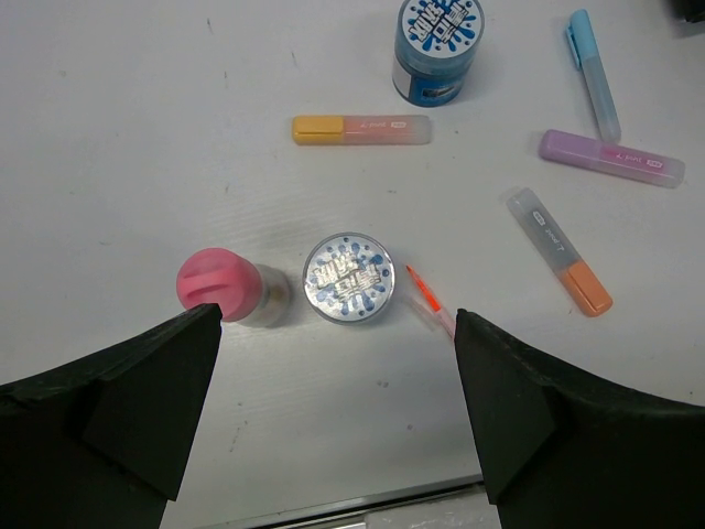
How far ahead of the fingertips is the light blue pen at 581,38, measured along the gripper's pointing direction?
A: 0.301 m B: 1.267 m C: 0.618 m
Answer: A
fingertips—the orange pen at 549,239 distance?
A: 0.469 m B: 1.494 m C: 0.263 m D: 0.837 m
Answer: C
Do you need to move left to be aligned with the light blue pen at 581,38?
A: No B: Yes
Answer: A
